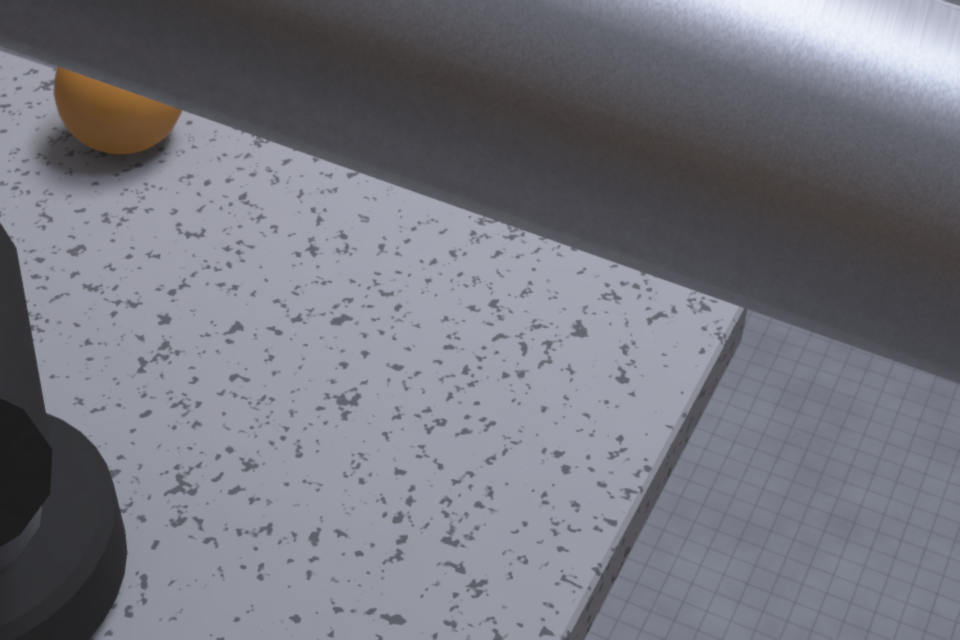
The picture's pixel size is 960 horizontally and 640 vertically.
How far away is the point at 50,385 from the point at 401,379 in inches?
5.61

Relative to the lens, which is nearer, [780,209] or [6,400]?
[780,209]

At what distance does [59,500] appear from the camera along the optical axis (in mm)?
514

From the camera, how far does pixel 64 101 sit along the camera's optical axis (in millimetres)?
680

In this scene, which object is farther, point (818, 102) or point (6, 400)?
point (6, 400)

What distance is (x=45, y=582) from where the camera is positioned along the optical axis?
0.49 metres

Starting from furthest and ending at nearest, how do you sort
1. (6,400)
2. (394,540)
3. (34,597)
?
(394,540) > (34,597) > (6,400)

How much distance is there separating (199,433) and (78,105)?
0.18 meters

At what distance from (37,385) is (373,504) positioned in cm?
15.2

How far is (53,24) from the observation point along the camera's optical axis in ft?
0.95

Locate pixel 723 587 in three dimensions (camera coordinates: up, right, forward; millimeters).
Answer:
(-246, 224, 1359)

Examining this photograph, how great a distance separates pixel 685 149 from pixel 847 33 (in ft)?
0.11

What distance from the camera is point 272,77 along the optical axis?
0.907ft

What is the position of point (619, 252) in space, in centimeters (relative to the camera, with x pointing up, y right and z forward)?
(1.3, 2.7, 28.2)

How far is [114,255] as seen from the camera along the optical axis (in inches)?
25.91

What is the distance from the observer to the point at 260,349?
2.025 feet

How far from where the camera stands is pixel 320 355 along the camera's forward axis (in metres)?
0.61

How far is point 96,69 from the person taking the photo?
0.30 metres

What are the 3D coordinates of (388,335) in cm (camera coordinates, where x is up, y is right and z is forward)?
(-0.7, -3.9, 62.4)

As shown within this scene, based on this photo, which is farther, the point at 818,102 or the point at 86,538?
the point at 86,538

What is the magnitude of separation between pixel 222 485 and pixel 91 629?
79 mm

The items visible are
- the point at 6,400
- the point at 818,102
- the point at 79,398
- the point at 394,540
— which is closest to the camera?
the point at 818,102

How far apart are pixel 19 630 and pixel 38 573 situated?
0.068 ft
